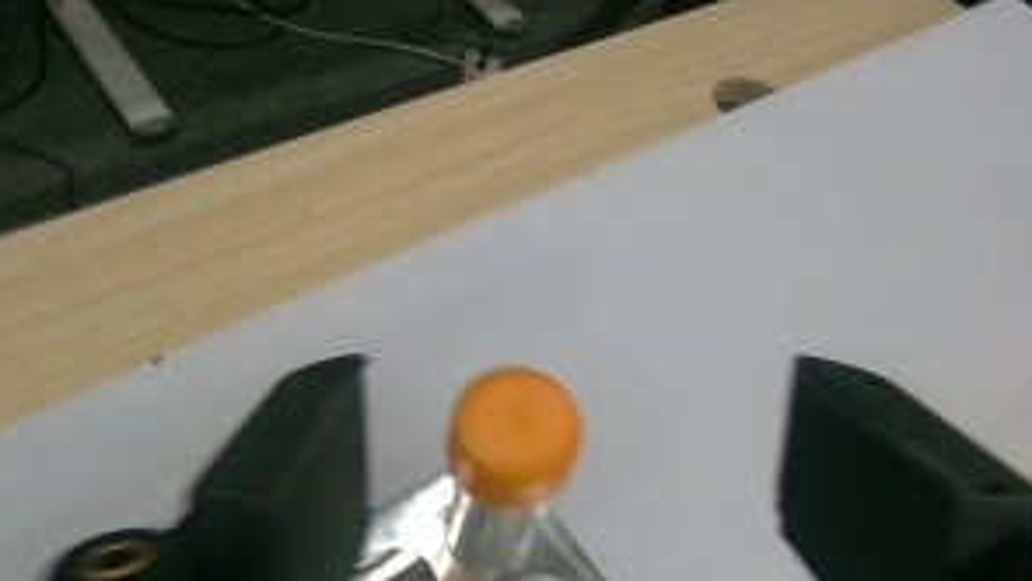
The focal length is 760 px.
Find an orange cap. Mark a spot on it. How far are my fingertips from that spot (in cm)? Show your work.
Where the fingertips would meet: at (576, 404), depth ≈ 11.2 cm
Orange cap: at (516, 421), depth ≈ 12.0 cm
Ahead = object depth - fingertip depth = 12.0 - 11.2 = 0.8 cm
Right of the fingertips ≈ -0.9 cm
Down from the fingertips ≈ 0.3 cm
Total distance = √(ahead² + right² + down²) = √(0.8² + (-0.9)² + 0.3²) = 1.2 cm
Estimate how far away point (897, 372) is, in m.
0.309
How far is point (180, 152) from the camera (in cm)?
121.3
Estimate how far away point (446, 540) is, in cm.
16.1
